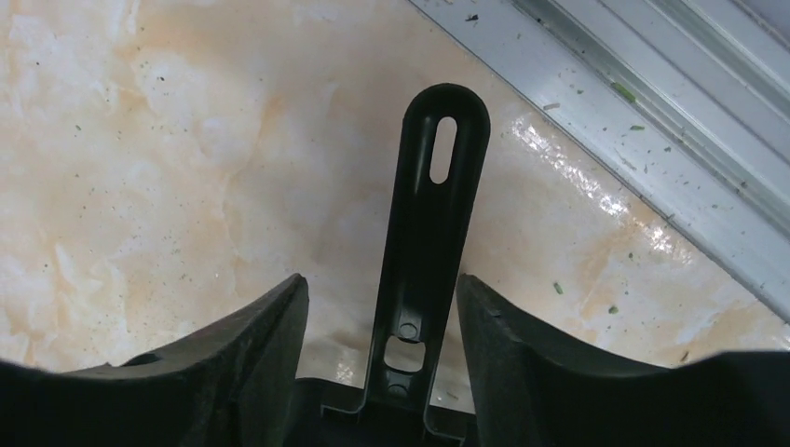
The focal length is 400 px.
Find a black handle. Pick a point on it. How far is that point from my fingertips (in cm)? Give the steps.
Where the fingertips would meet: at (384, 282), depth ≈ 14.9 cm
Black handle: at (431, 207), depth ≈ 11.5 cm
Forward = object depth - fingertip depth = 11.5 - 14.9 = -3.4 cm
Right of the fingertips ≈ 1.4 cm
Down from the fingertips ≈ -2.6 cm
Total distance = sqrt(forward^2 + right^2 + down^2) = sqrt((-3.4)^2 + 1.4^2 + (-2.6)^2) = 4.5 cm
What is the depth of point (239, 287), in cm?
16.8
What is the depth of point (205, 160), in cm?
15.7
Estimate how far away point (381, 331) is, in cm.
13.1
